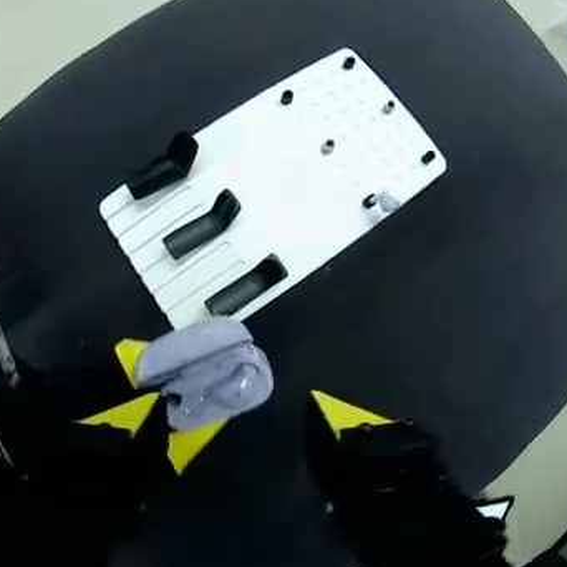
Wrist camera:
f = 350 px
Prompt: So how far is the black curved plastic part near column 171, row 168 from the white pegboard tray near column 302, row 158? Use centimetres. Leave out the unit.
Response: 11.3

